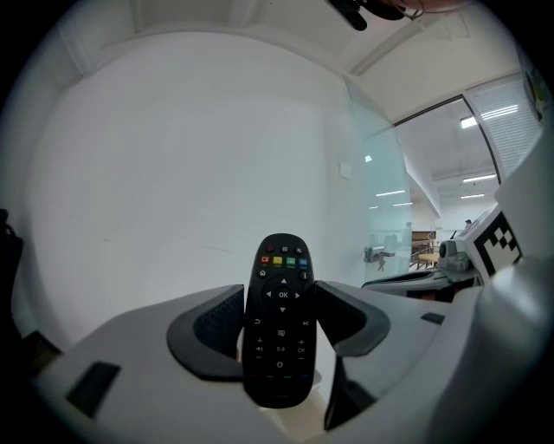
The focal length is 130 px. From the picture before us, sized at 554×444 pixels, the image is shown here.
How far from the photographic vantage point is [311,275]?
4.25 inches

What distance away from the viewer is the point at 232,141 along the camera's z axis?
0.439 m

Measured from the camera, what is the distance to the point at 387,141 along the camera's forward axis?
2.627 feet

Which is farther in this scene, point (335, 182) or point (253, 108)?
point (335, 182)

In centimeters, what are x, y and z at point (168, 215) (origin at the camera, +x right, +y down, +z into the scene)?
(-35.9, -2.0, 35.6)

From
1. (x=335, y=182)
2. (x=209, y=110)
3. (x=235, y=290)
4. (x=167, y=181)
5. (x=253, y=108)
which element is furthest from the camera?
(x=335, y=182)

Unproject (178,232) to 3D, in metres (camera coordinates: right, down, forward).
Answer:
(-0.324, 0.037, 0.368)

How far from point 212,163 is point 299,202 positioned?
0.368 meters

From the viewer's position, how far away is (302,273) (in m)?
0.107

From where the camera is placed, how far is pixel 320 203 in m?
0.576

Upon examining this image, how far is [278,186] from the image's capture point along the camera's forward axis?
0.503 metres

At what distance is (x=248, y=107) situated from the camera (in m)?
0.464

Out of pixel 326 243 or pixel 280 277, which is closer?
pixel 280 277

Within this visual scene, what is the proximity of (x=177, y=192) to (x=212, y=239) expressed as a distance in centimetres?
20.2

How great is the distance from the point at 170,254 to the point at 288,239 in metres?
0.442

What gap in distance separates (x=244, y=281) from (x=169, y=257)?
27.3 cm

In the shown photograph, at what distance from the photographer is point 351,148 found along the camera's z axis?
678 mm

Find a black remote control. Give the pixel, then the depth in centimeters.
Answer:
(280,322), 9.0 centimeters
